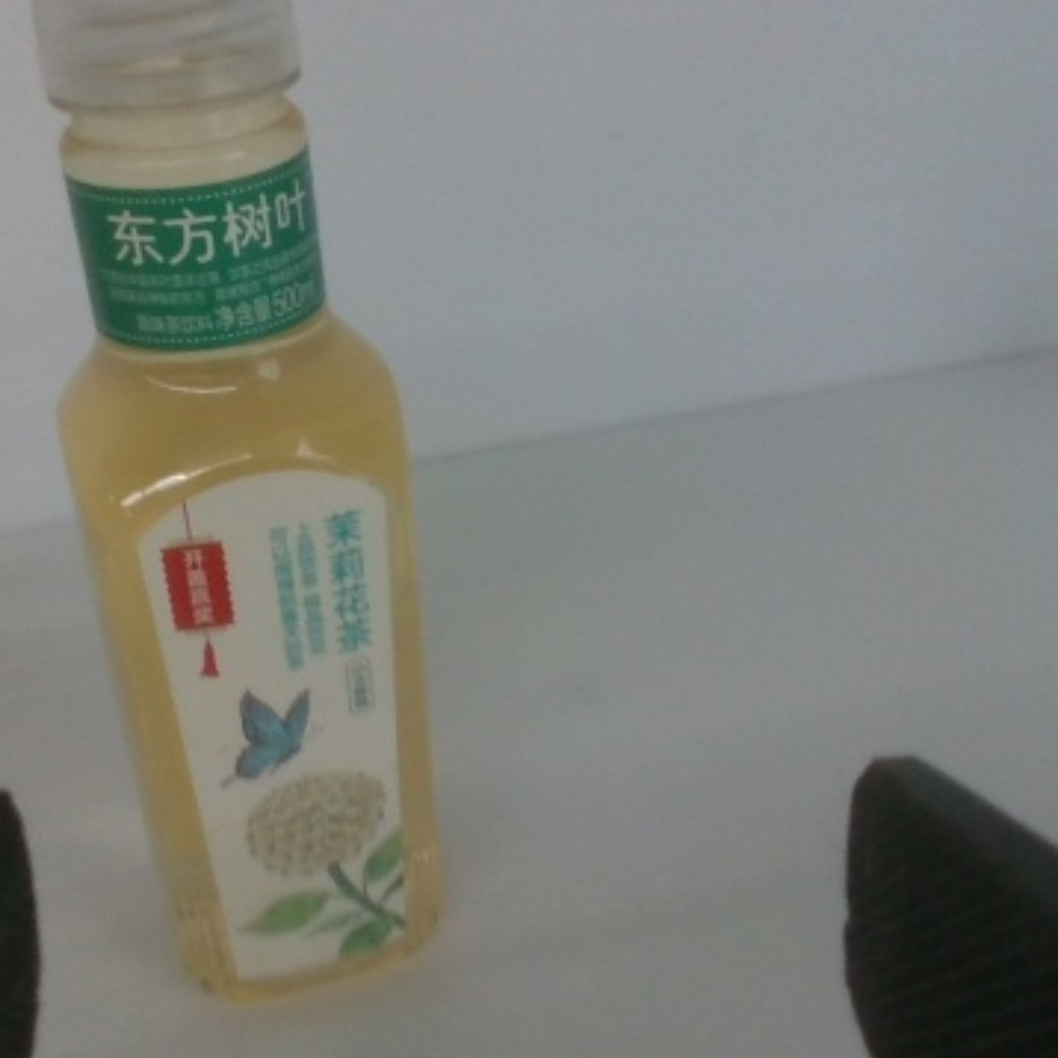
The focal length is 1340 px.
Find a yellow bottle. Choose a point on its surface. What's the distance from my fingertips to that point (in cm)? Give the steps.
Where the fingertips would meet: at (450, 880), depth ≈ 11.9 cm
Yellow bottle: at (237, 456), depth ≈ 22.4 cm
Ahead = object depth − fingertip depth = 22.4 − 11.9 = 10.5 cm
Right of the fingertips ≈ -3.2 cm
Down from the fingertips ≈ -4.4 cm
Distance = √(ahead² + right² + down²) = √(10.5² + (-3.2)² + (-4.4)²) = 11.8 cm
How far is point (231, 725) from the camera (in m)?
0.253
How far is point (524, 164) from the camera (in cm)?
45.4
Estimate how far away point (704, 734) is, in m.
0.363
